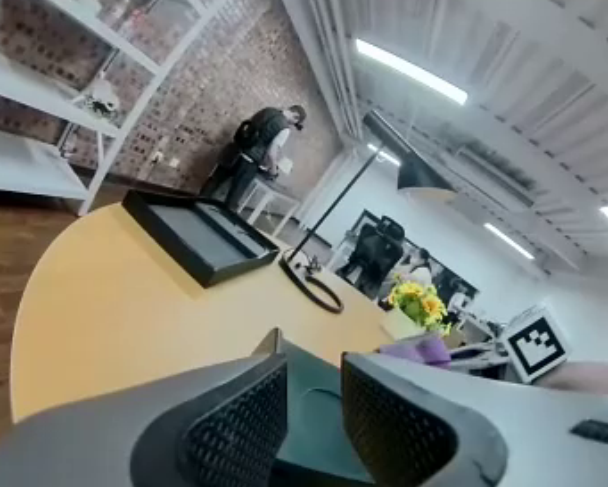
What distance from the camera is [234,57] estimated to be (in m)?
2.267

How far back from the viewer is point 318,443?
171 millimetres

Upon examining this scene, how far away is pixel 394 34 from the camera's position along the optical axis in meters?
2.352

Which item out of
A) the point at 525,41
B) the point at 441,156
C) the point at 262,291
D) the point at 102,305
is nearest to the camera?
the point at 102,305

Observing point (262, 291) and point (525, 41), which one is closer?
point (262, 291)

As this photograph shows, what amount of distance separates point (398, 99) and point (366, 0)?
162.3 cm

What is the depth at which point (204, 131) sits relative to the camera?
8.600ft

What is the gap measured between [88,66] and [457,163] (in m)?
4.378

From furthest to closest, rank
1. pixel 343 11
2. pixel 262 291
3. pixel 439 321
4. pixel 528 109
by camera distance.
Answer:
pixel 343 11 > pixel 528 109 > pixel 439 321 > pixel 262 291

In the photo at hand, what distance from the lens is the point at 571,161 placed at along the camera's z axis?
2120 millimetres

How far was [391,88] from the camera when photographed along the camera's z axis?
3.331 metres

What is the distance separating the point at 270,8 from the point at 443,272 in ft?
15.537

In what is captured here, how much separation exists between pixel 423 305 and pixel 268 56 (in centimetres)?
302.1

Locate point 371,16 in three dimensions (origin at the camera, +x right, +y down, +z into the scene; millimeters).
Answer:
(713, -2460, 2288)

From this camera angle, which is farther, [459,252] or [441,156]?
[459,252]

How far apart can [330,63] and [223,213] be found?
354.3 cm

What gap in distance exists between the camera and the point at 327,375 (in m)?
0.259

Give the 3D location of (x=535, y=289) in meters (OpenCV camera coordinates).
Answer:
(4.143, 0.944, 3.914)

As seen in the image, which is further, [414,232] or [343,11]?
[414,232]

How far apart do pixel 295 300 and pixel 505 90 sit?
9.792 feet

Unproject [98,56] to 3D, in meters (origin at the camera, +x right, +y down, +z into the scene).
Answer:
(-1.426, -1.222, 1.339)

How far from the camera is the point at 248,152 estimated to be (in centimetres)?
261.7

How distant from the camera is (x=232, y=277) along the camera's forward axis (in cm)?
48.6
